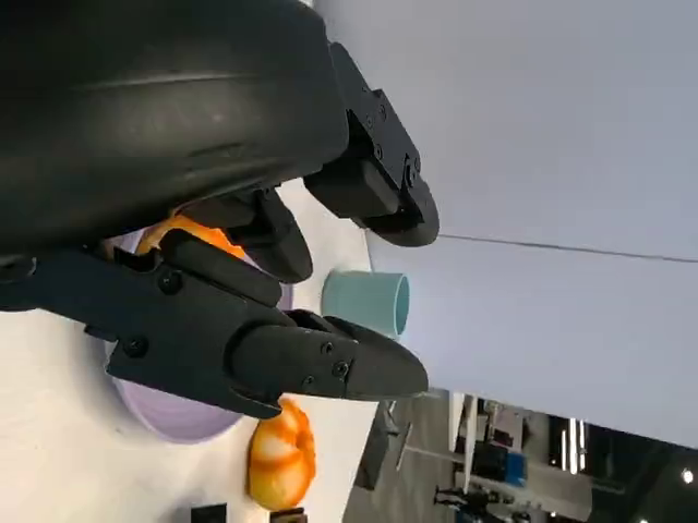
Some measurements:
farther object (the plate @ column 173, row 414 | the surface at column 518, row 174) ... surface at column 518, row 174
greater camera distance (the table bread @ column 280, row 469, the mug @ column 371, row 303) ... mug
distance camera to the surface at column 290, row 435 (metres) ... 0.41
the surface at column 528, row 481 depth (metres) ... 3.82
the surface at column 74, row 345 observed depth (metres) ... 0.24
the surface at column 627, row 136 camera range (metres) ... 0.43
range the mug @ column 371, row 303 to the plate @ column 173, row 414 (metres) ... 0.26
